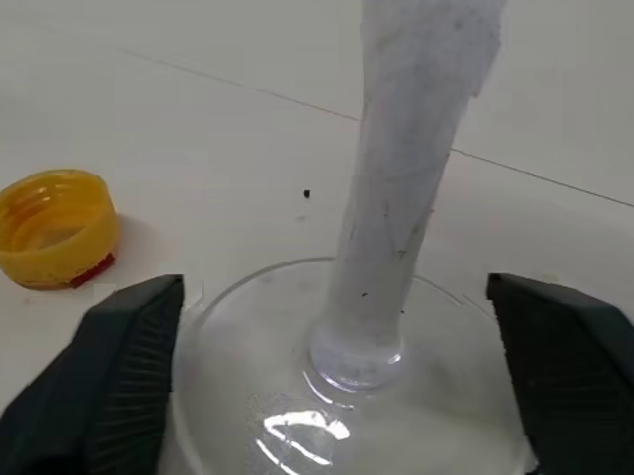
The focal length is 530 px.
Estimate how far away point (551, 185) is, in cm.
16.2
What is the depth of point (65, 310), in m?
0.118
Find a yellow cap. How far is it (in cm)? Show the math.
Location: (49, 227)
Edges: (30, 177), (66, 287)
Size in pixels = sqrt((66 - 30)^2 + (287 - 177)^2) = 116 px
Physical size: about 2.8 cm
Distance = focal length * physical size / size in pixels = 530 * 2.8 / 116 = 12.8 cm
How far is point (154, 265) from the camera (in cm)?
12.8
